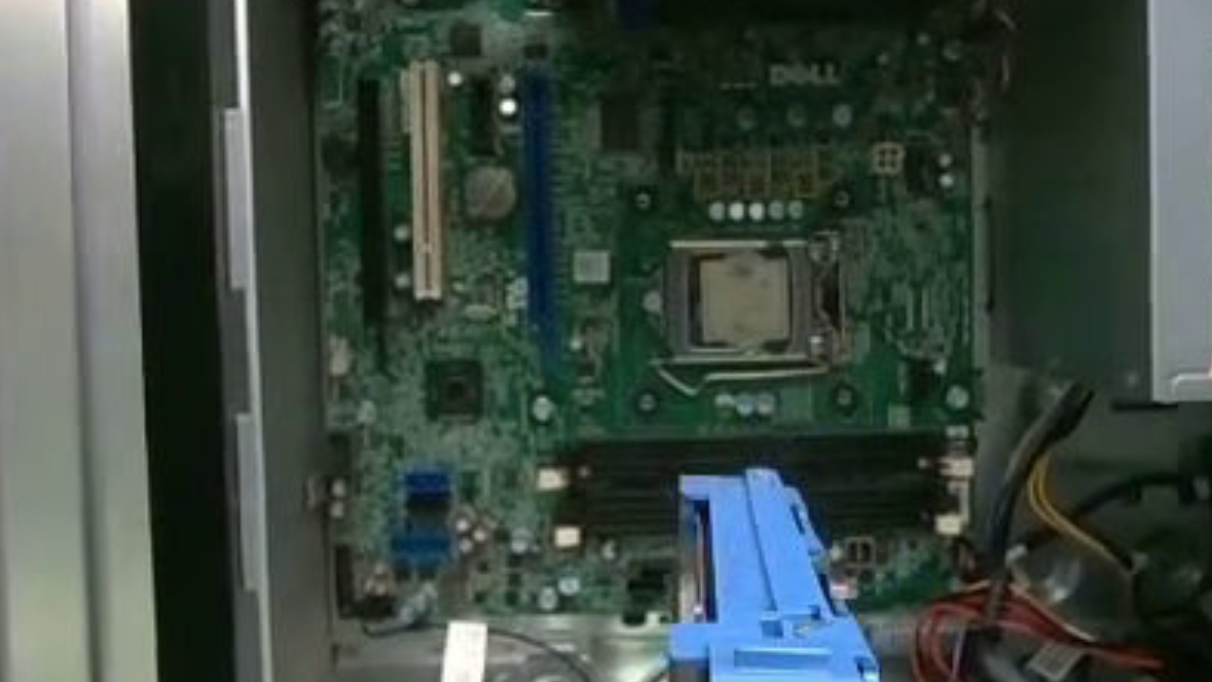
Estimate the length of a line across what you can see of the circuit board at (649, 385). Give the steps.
True span ≈ 22.3 cm
Edge pixels: (643, 23), (653, 618)
Span in the image = sqrt((653 - 643)^2 + (618 - 23)^2) = 595 px
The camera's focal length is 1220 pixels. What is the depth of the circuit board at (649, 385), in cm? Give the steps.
Depth = focal length * true span / span in the image = 1220 * 22.3 / 595 = 45.7 cm
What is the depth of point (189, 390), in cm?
29.8
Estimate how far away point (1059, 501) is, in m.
0.47
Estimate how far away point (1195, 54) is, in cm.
31.9
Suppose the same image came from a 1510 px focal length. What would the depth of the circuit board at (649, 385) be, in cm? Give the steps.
Depth = focal length * true span / span in the image = 1510 * 22.3 / 595 = 56.6 cm
